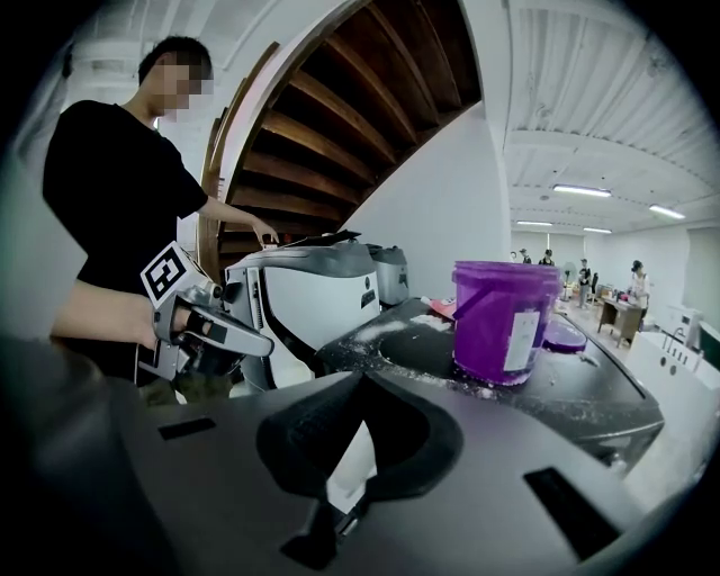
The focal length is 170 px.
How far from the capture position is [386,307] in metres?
1.205

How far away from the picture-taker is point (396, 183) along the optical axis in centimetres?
149.4

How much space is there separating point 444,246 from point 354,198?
1035 millimetres

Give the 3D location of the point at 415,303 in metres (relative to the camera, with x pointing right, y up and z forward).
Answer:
(0.191, -0.054, 0.614)

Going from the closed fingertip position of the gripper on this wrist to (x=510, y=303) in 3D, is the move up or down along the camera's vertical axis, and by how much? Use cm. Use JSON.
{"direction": "up", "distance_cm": 3.6}

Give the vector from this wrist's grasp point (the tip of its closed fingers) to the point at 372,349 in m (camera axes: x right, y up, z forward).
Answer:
(0.023, -0.062, 0.205)

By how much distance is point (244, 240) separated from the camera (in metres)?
1.396

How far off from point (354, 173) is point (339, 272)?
1233mm

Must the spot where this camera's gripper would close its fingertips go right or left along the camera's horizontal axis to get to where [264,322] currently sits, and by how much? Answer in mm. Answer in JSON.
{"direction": "left", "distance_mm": 361}

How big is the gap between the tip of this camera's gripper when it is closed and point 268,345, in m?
0.137

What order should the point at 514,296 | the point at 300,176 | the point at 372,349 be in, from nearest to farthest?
the point at 514,296
the point at 372,349
the point at 300,176

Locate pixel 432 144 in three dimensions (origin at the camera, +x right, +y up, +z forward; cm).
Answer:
(62.7, 132.9, 122.0)

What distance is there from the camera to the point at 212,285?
0.640 feet

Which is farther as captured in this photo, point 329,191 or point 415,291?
point 415,291

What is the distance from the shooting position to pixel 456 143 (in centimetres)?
112.0

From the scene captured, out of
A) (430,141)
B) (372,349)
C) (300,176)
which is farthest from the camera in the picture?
(430,141)

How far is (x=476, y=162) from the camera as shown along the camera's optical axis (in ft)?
3.599

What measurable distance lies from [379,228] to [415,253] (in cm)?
45.7

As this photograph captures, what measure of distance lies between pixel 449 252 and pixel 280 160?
152.6cm

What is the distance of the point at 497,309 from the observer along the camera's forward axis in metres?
0.172

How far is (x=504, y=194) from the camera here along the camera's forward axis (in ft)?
3.967

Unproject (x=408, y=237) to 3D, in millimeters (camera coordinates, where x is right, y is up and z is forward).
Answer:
(427, 487, 1557)

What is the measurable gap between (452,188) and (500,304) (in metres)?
1.529

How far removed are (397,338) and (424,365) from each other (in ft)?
0.348

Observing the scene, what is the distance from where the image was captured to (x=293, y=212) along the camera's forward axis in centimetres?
135.5

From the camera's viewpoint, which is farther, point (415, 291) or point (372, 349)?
point (415, 291)
